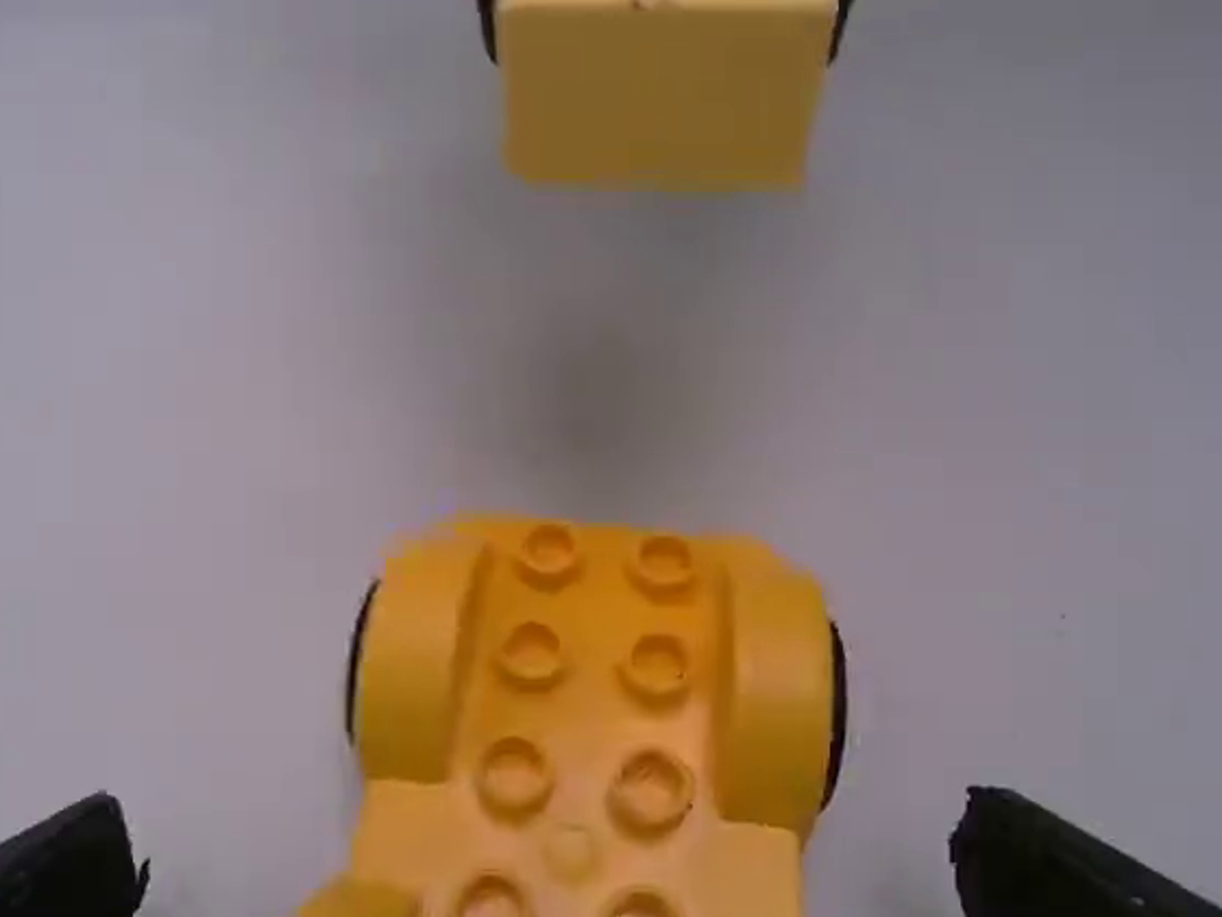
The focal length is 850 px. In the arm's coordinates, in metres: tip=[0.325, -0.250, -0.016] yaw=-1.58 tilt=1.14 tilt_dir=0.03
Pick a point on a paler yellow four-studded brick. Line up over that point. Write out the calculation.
Paler yellow four-studded brick: at (628, 92)
Where the gripper would land: (547, 839)
Error right in the picture: about 0.012 m
Error up in the picture: about 0.058 m
Picture right, in the arm's axes = (cos(yaw), sin(yaw)) = (cos(-1.58), sin(-1.58)) = (-0.009, -1.000)
Picture up, in the arm's axes = (-sin(yaw), cos(yaw)) = (1.000, -0.009)
Move = error right * picture right + error up * picture up = 0.012 * (-0.009, -1.000) + 0.058 * (1.000, -0.009) = (0.058, -0.013) m
Target = tip + move = (0.325, -0.250) + (0.058, -0.013) = (0.383, -0.263) m
Length of the move = sqrt(0.058^2 + (-0.013)^2) = 0.059 m
Lined up before the move (within 0.02 m)? 0.059 >= 0.02, so no
